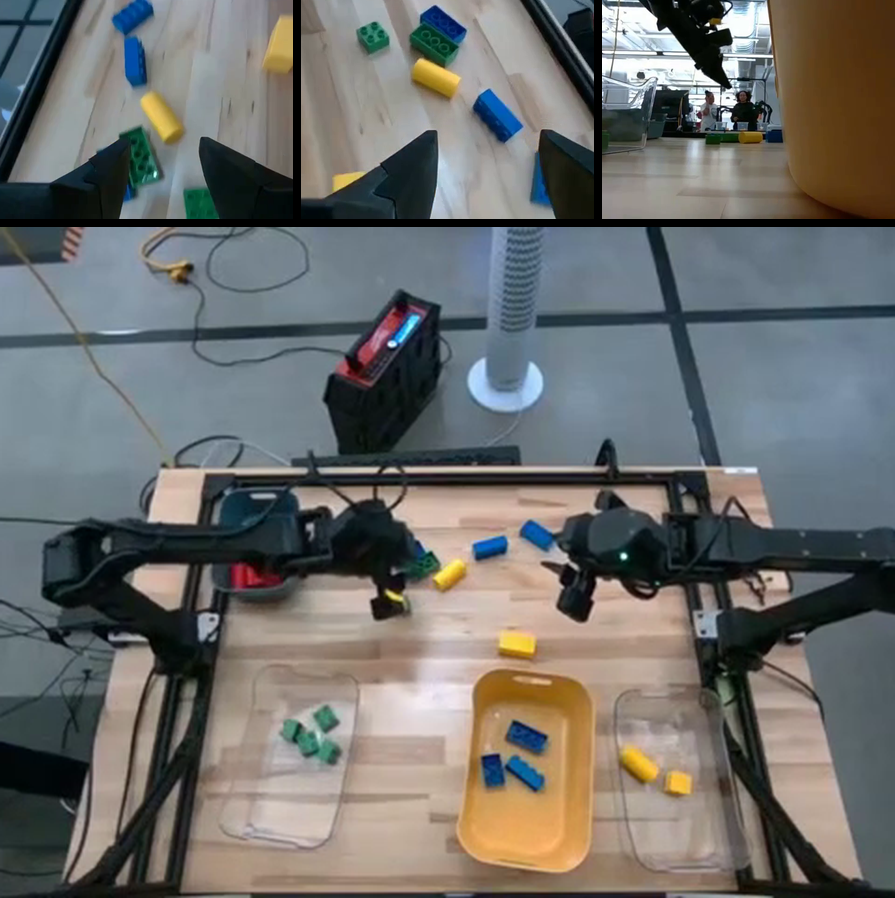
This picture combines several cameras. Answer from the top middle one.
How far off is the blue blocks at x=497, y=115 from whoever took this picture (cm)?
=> 34.2 cm
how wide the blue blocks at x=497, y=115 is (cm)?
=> 3.6 cm
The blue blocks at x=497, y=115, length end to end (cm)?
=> 6.4 cm
